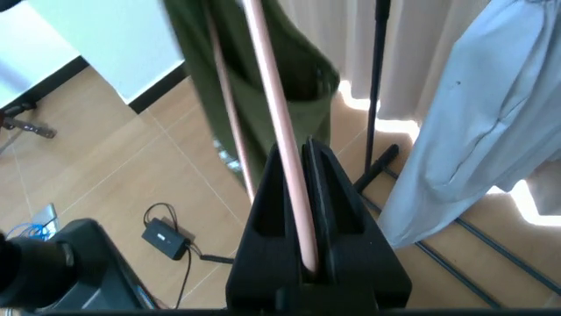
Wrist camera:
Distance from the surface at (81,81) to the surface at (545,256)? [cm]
Straight line: 257cm.

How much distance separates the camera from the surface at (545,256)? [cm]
Close to 85cm.

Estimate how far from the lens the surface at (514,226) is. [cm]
It's about 90cm away.

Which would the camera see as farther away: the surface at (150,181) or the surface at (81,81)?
That would be the surface at (81,81).

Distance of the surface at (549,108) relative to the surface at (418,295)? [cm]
Around 76cm, point to point.

